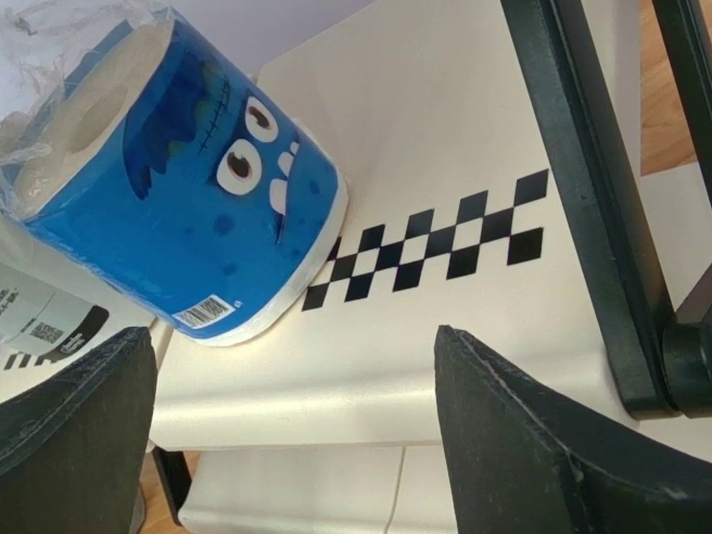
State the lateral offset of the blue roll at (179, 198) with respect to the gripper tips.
left by 0.042 m
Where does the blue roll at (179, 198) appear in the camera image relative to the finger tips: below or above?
above
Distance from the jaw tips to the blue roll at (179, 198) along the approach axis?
0.102 m
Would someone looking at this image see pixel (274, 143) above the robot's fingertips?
yes
